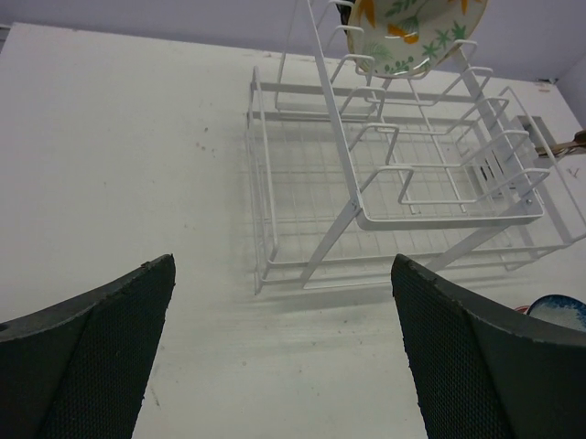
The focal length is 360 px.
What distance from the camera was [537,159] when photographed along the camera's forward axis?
1.668 feet

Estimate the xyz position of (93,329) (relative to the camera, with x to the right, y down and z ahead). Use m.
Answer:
(-0.052, 0.027, 0.089)

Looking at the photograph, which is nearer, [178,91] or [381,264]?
[381,264]

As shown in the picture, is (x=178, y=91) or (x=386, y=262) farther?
(x=178, y=91)

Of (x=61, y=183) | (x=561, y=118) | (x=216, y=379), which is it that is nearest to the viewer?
(x=216, y=379)

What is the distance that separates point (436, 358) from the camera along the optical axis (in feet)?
0.340

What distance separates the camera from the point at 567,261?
578 millimetres

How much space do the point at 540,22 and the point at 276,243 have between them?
2.514 feet

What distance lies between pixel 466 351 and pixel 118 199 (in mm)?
479

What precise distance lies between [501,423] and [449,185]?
0.579m

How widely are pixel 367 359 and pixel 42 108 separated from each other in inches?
22.49

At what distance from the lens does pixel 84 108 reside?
0.528m

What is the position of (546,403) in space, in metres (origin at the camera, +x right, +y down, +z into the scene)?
(0.044, 0.032, 0.063)

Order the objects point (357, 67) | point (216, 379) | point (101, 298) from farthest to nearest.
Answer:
point (216, 379) → point (357, 67) → point (101, 298)

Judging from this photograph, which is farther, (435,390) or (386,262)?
(386,262)

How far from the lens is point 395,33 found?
1.169 ft

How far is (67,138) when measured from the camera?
49.8 cm

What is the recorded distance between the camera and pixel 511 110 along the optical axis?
2.453 feet

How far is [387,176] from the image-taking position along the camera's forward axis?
0.585 metres

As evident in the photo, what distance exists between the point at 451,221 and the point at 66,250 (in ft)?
1.401

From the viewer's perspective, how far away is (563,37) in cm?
75.6

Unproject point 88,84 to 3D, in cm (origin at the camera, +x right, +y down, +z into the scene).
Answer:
(-32.8, -21.5, 55.1)

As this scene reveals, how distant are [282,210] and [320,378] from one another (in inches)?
8.94
